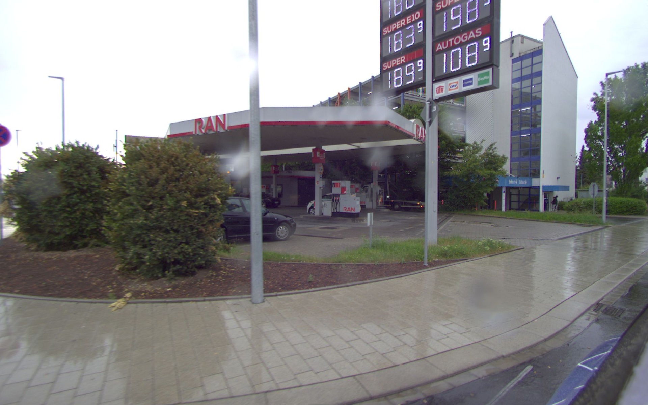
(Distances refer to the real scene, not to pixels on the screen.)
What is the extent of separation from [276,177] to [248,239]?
91.4 feet

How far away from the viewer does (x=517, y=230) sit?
1433cm

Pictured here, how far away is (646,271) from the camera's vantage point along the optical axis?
7031 millimetres

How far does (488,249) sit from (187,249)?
6.88 metres

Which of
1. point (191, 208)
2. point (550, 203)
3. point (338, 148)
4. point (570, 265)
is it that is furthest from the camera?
point (550, 203)

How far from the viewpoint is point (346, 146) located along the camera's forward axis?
25160mm

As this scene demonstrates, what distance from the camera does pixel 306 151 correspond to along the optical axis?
27.1 metres

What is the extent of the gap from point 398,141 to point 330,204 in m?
7.31

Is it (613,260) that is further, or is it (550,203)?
(550,203)

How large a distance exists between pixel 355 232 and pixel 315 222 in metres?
4.35

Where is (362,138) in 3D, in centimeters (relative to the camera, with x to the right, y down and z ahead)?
(262, -353, 2037)

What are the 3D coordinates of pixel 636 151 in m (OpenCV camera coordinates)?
(33.13, -4.77, 35.08)

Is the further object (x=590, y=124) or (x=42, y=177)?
(x=590, y=124)

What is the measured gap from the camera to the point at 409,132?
18.6m

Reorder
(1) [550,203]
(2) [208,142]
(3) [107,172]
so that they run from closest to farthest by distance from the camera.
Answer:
1. (3) [107,172]
2. (2) [208,142]
3. (1) [550,203]

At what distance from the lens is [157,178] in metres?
5.28

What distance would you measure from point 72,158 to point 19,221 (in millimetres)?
1795

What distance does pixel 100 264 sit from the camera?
6.39m

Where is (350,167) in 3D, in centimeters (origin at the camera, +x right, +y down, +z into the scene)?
(341, -334, 3685)

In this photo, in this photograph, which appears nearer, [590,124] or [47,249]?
[47,249]

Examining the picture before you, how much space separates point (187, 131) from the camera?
19.0m

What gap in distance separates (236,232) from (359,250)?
3.91 m

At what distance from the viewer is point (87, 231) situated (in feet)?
25.4
